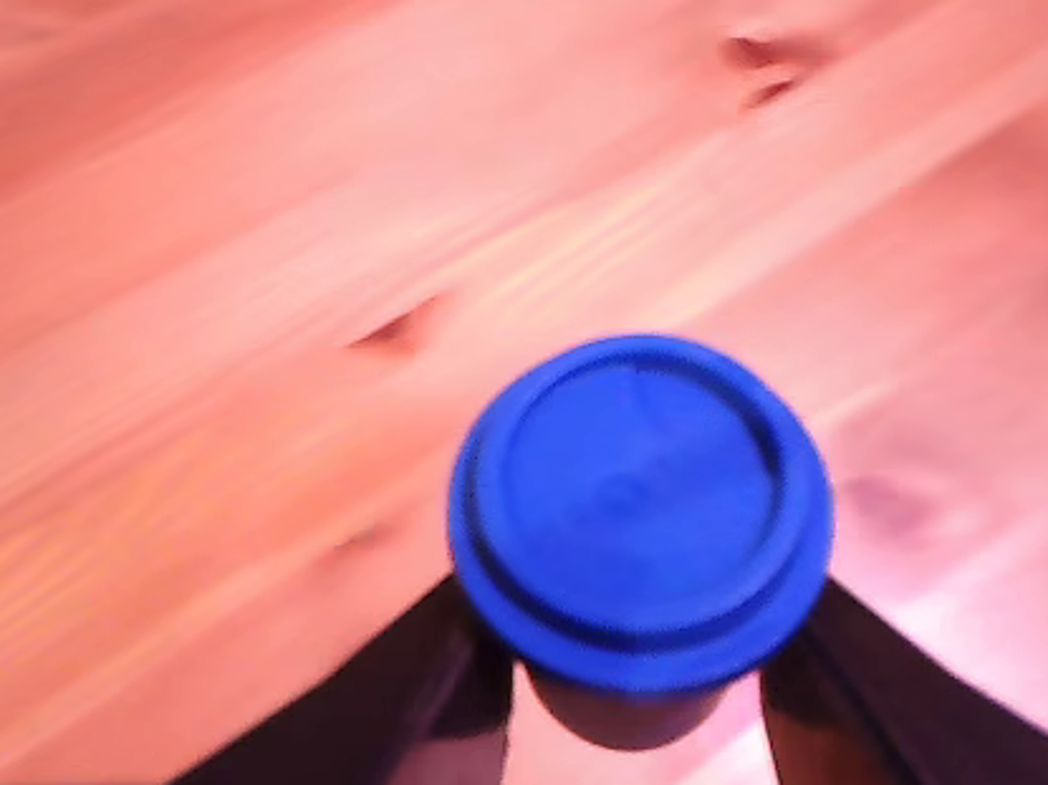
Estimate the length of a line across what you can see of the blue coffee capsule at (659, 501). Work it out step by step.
True size ≈ 3.1 cm
Opposite edges: (511, 649), (772, 389)
Size in the image = sqrt((772 - 511)^2 + (649 - 389)^2) = 368 px
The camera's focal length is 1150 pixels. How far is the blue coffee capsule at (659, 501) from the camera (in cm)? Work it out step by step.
Depth = focal length * true size / size in the image = 1150 * 3.1 / 368 = 9.7 cm
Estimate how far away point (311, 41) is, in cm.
34.3
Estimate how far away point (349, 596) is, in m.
0.27
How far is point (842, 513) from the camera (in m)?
0.28
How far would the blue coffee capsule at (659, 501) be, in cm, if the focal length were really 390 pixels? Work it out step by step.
Depth = focal length * true size / size in the image = 390 * 3.1 / 368 = 3.3 cm
